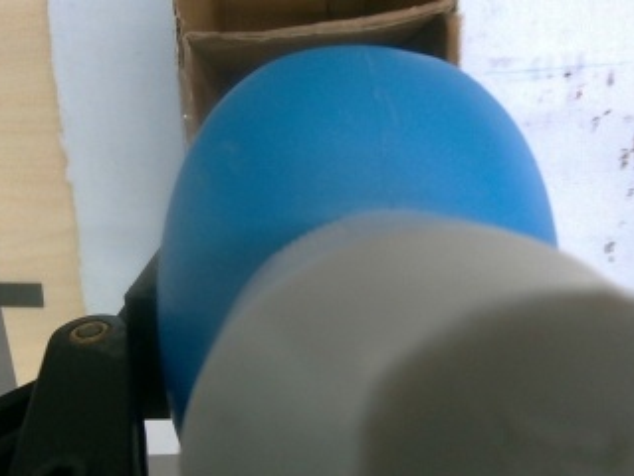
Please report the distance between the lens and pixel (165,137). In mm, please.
317

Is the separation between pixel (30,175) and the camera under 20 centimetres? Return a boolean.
false

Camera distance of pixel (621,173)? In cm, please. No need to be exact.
34

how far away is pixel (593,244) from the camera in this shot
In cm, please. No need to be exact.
35

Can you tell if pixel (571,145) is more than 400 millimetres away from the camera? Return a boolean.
false

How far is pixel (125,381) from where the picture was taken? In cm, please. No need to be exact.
7

